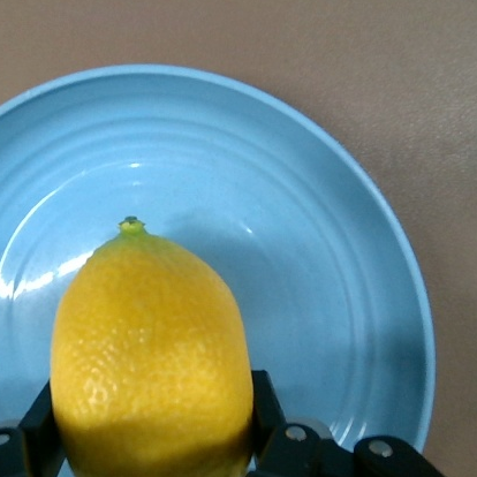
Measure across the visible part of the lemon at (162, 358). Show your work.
True size ≈ 5.4 cm
Edge pixels: (52, 358), (248, 358)
Size in the image = 248 - 52 = 196 px
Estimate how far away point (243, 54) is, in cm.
16.8
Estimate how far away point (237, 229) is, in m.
0.160
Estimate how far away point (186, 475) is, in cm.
11.0
